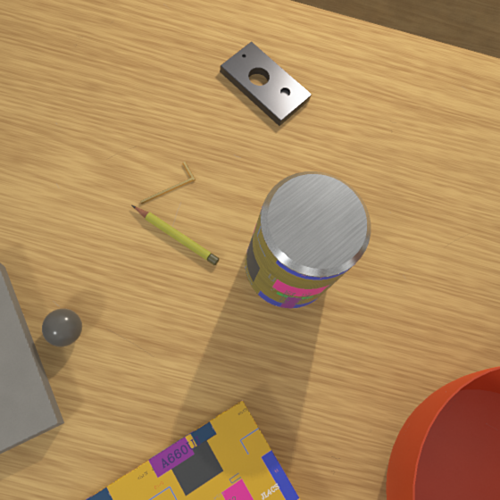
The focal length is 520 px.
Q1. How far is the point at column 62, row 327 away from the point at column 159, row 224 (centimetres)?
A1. 11.3

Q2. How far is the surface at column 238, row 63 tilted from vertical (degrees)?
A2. 90

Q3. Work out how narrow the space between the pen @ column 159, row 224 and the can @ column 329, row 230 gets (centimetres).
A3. 2.1

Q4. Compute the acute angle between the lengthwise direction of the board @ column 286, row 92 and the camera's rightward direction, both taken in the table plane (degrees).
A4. 44

